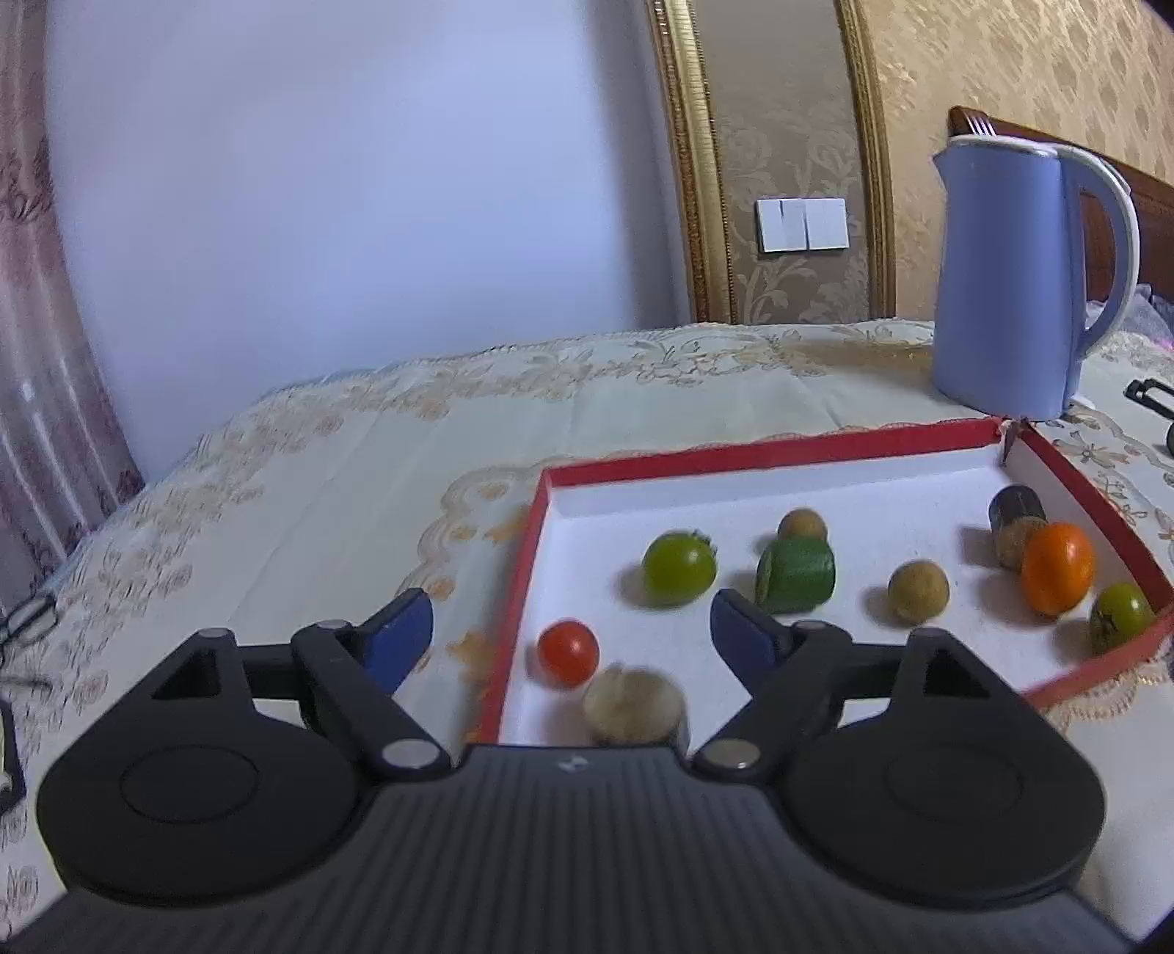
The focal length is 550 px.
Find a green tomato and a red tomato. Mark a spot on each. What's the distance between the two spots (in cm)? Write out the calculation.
Green tomato: pixel (679, 564), depth ≈ 23.7 cm
Red tomato: pixel (569, 650), depth ≈ 20.9 cm
Offset in the image plane ≈ 5.7 cm
Depth offset = 23.7 - 20.9 = 2.8 cm
Straight-line distance = √(offset in the image plane² + depth offset²) = √(5.7² + 2.8²) = 6.4 cm
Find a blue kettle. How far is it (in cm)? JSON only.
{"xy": [1012, 339], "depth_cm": 32.1}
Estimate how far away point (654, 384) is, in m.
0.49
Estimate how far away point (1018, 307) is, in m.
0.31
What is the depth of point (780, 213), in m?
0.79
